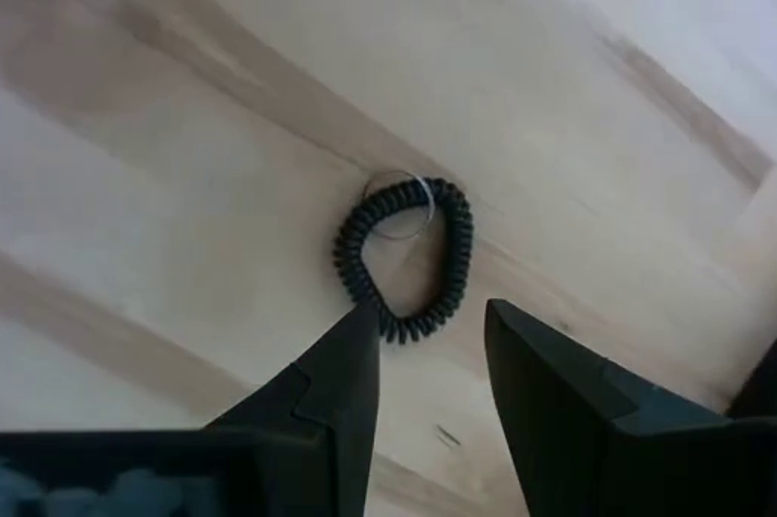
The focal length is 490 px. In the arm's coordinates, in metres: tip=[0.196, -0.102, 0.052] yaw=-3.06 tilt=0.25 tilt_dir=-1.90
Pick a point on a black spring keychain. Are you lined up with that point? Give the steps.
Black spring keychain: at (430, 193)
Going straight down, the gripper lands at: (406, 270)
Error right in the image ≈ 0.007 m
Error up in the image ≈ 0.027 m
Image right, in the arm's axes = (cos(yaw), sin(yaw)) = (cos(-3.06), sin(-3.06)) = (-0.997, -0.082)
Image up, in the arm's axes = (-sin(yaw), cos(yaw)) = (0.082, -0.997)
Move = error right * image right + error up * image up = 0.007 * (-0.997, -0.082) + 0.027 * (0.082, -0.997) = (-0.005, -0.027) m
Target = tip + move = (0.196, -0.102) + (-0.005, -0.027) = (0.191, -0.129) m
Distance to move = sqrt((-0.005)^2 + (-0.027)^2) = 0.027 m
Lined up (within 0.02 m)? 0.027 >= 0.02, so no
